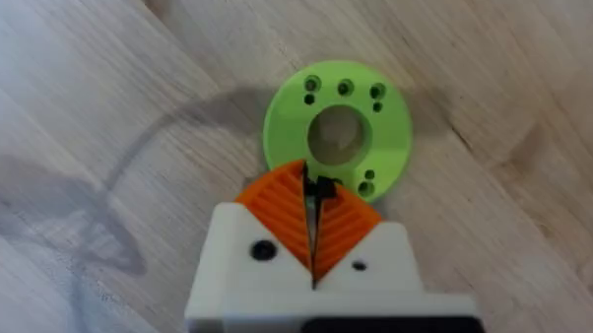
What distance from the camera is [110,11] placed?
20.5cm

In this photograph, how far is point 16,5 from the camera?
0.660ft

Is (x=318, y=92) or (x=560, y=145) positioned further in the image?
(x=560, y=145)

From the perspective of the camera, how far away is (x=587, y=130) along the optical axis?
0.788 feet

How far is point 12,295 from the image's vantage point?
22.3 centimetres

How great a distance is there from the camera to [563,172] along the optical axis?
0.796ft

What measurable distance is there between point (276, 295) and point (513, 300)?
0.719 feet

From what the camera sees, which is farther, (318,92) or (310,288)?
(318,92)

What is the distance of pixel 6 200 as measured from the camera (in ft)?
0.705

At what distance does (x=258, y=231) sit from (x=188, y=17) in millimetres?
135

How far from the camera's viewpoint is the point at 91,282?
225 millimetres

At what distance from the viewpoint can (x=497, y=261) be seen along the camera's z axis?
0.247 meters

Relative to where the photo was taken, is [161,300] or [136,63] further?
[161,300]

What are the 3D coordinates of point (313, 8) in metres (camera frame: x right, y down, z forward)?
(0.010, -0.095, 0.214)

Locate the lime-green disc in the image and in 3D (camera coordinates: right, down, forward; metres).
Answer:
(338, 131), at (0.026, -0.022, 0.222)

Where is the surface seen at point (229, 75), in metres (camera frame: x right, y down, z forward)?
(-0.040, -0.054, 0.215)

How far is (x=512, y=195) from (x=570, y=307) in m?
0.099

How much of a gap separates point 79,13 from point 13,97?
6.0cm
